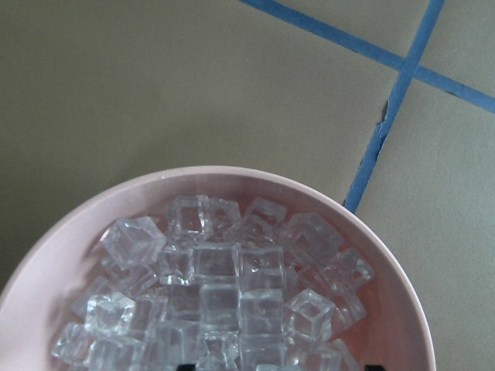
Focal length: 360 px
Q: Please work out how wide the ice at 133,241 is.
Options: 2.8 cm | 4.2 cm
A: 2.8 cm
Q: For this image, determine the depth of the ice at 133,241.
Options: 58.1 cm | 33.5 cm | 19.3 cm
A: 19.3 cm
